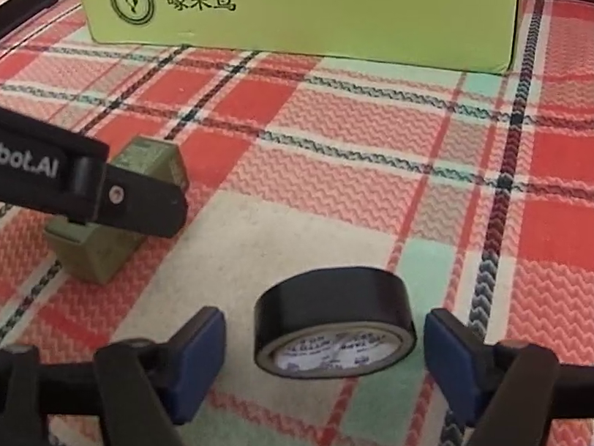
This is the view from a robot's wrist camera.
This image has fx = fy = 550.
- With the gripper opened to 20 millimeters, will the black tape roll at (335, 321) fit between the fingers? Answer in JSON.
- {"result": false}
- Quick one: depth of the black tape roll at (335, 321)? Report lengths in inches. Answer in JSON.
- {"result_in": 4.7}
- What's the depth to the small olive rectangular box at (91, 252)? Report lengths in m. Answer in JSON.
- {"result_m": 0.173}
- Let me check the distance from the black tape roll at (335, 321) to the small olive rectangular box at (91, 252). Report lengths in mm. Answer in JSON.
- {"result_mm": 98}
